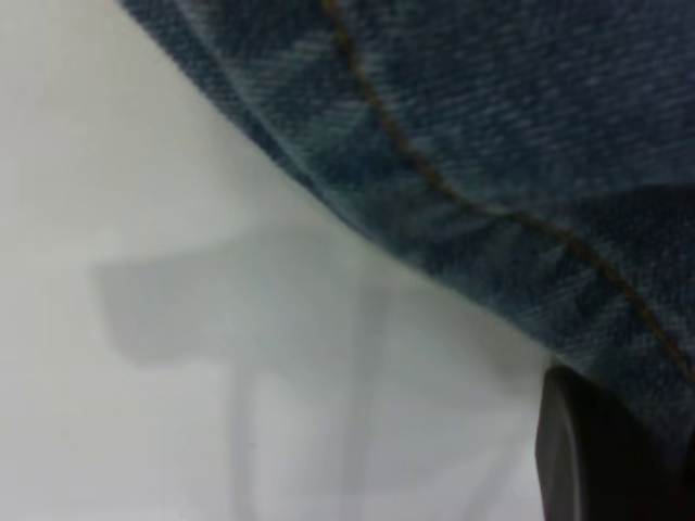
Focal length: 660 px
### Quick one: depth of pixel x=631, y=486, in centimetres? Round it.
8

### Taking depth into account, what's the distance between pixel x=631, y=486 and pixel x=37, y=442, in centimetres? Round it.
12

### Tell me the distance between the camera and pixel x=37, y=442. (Unit: centimetres) Round it.
14

### Tell me if pixel x=200, y=460 is beyond 20 centimetres from the camera. (yes/no)
no

### If I'm looking through this camera, how far away is pixel x=34, y=143, in centimetres? Round it.
10

### Guess how far pixel x=74, y=101 is from the lens. (Unit: centimetres) Round it.
10

